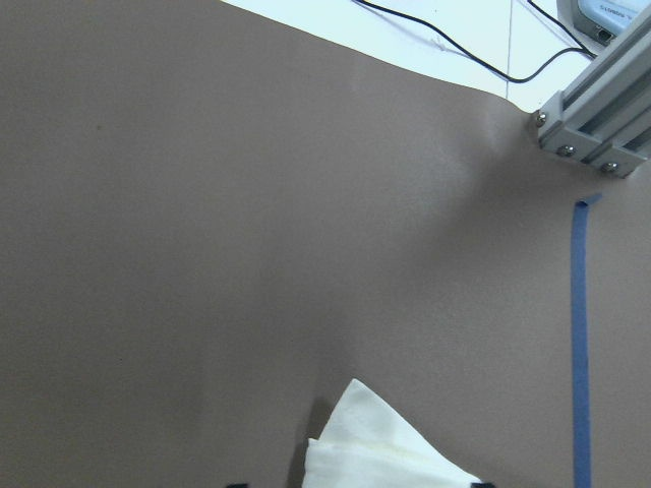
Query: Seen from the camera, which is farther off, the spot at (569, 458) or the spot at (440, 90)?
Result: The spot at (440, 90)
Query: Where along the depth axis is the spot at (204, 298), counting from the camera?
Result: 21.9 centimeters
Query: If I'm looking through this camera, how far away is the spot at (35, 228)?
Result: 21.3 centimeters
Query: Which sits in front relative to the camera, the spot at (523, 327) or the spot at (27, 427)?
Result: The spot at (27, 427)
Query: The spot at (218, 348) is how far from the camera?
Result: 21.2 centimeters
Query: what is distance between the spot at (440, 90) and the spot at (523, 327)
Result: 15.9 centimeters
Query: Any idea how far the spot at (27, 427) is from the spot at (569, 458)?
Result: 24.3 centimeters
